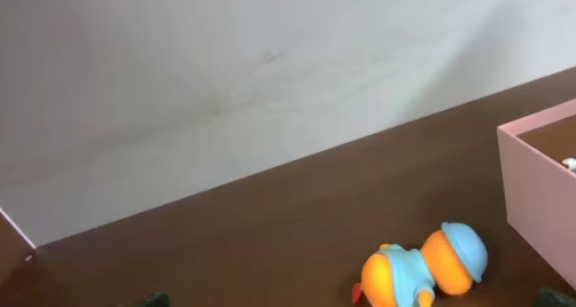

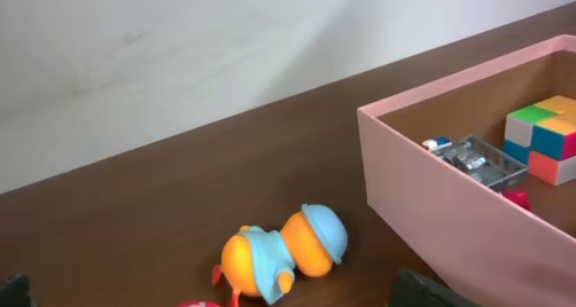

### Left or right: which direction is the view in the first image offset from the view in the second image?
Left

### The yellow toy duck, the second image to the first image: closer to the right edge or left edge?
Right edge

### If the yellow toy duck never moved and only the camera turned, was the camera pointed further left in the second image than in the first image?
No

